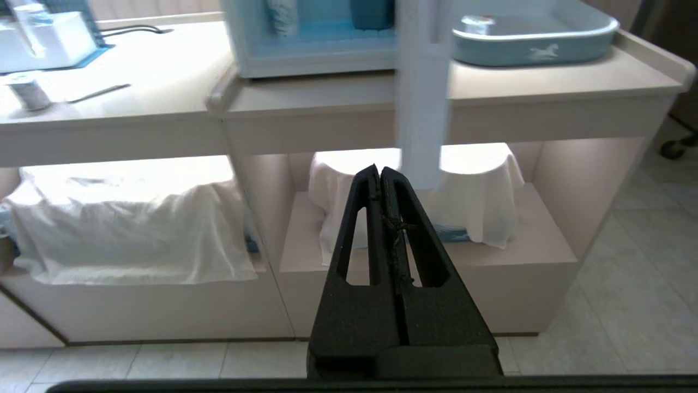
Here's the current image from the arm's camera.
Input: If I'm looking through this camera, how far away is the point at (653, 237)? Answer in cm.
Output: 148.0
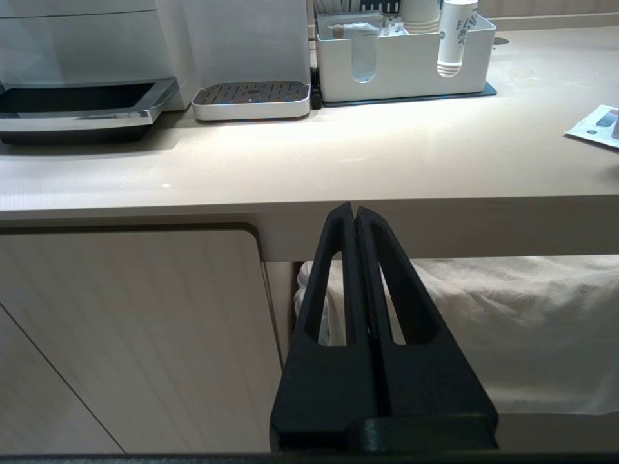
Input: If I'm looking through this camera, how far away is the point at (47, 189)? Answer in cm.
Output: 55.5
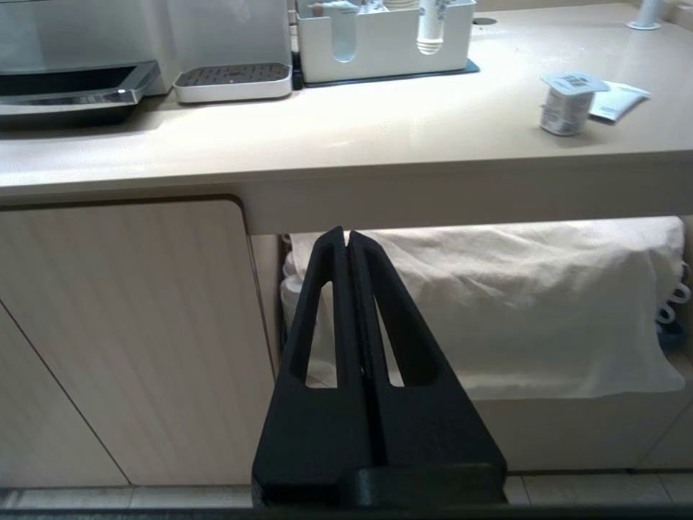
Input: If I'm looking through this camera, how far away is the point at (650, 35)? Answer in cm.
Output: 93.4
